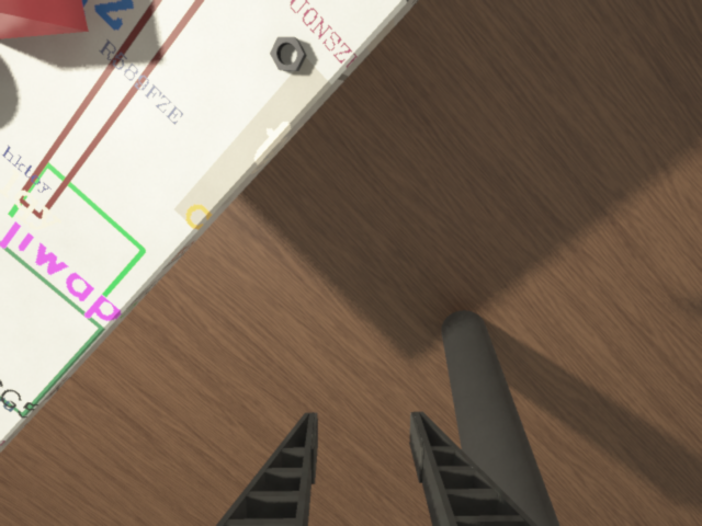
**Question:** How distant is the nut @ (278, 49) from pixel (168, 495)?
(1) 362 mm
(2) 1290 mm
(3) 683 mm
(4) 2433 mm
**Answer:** (2) 1290 mm

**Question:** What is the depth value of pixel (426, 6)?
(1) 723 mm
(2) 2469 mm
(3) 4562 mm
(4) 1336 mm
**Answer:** (1) 723 mm

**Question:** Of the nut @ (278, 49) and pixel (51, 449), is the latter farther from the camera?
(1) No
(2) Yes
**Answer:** (2) Yes

